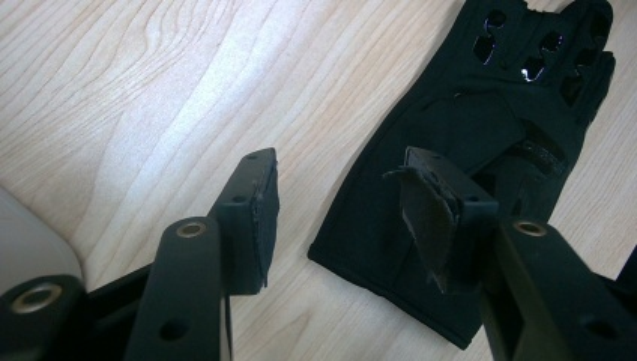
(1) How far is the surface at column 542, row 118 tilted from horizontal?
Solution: approx. 4°
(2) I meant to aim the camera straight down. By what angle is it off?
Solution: approx. 11°
